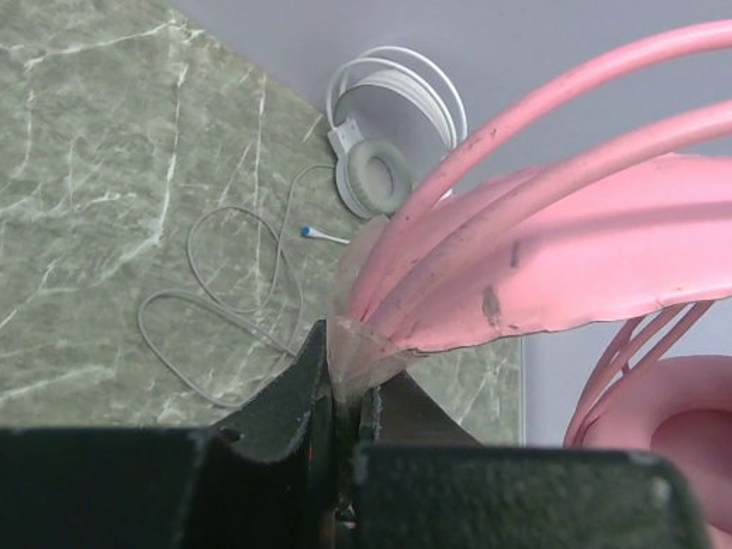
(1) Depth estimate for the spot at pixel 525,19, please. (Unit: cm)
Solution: ~56cm
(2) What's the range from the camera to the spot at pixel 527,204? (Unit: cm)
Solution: ~9cm
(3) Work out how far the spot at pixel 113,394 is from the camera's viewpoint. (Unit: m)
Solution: ~0.47m
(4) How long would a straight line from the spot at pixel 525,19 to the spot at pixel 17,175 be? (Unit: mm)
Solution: ~501mm
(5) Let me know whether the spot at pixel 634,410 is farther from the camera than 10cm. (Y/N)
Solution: Y
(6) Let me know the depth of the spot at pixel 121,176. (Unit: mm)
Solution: ~520mm
